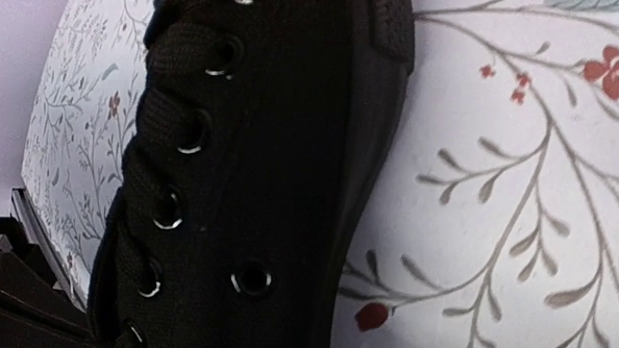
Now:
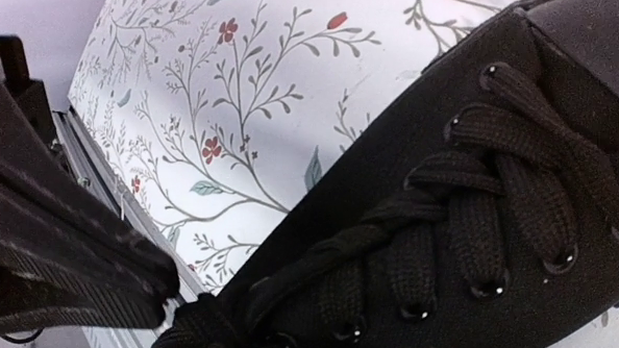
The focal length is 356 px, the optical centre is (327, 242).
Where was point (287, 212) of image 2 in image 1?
hidden
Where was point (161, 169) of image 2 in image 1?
[82, 245]
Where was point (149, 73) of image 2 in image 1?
[69, 152]
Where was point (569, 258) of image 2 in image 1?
moved
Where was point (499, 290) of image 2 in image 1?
moved
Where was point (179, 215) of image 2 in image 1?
hidden
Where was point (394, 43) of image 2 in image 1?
hidden
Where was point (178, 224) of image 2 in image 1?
hidden
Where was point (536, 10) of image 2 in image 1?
moved
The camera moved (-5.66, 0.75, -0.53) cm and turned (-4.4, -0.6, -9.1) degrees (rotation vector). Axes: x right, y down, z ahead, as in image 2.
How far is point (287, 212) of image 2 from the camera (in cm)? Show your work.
Same point in image 1: hidden, so can't triangulate
Depth by eye ≈ 15.8 cm
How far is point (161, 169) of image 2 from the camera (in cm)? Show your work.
Same point in image 1: (82, 245)
Lens distortion: too large to triangulate
Depth by eye ≈ 21.5 cm
